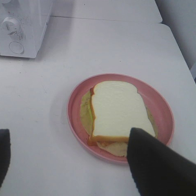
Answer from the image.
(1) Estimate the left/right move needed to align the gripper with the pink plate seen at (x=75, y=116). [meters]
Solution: 0.019 m to the right
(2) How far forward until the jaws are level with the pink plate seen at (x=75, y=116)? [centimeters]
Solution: Roughly 26.7 cm
